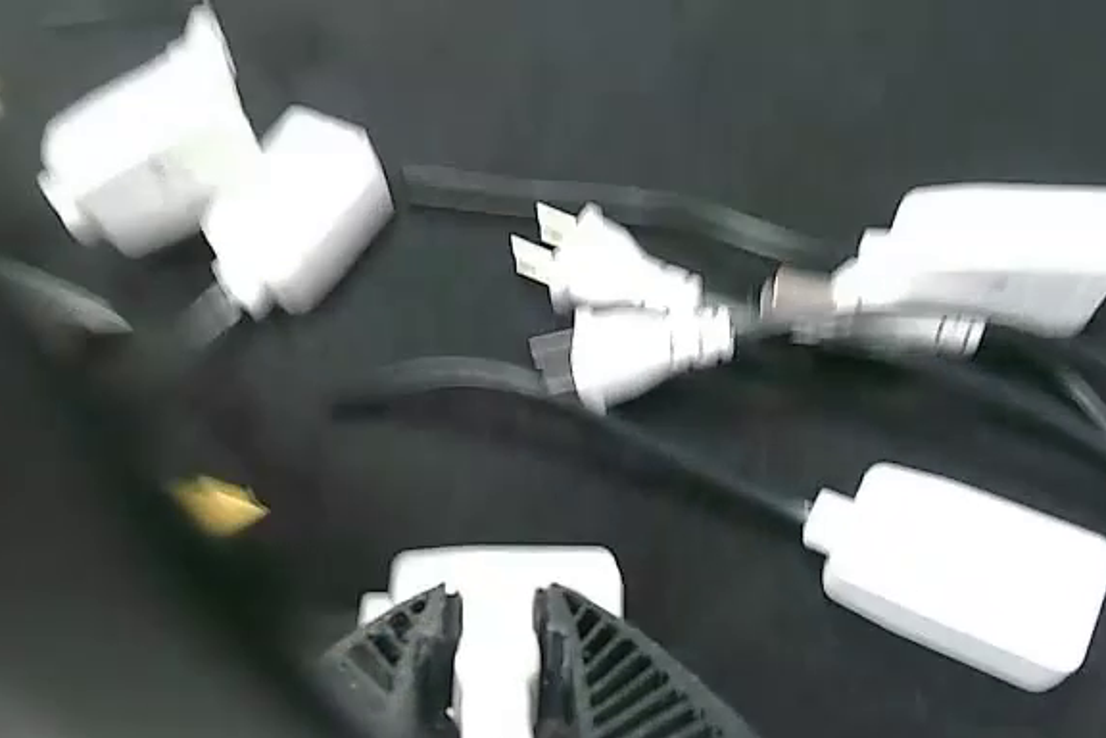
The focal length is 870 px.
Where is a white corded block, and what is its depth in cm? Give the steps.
Location: (292, 221)
Edges: (230, 296), (364, 132)
Apparent size = √((364 − 230)² + (296 − 132)²) = 212 px
Physical size ≈ 6.0 cm
Distance = focal length × physical size / apparent size = 870 × 6.0 / 212 = 24.6 cm
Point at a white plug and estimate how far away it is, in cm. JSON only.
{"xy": [596, 268], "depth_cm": 22.2}
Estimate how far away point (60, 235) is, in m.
0.26
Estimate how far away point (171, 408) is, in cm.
23.0
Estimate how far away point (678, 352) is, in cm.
21.2
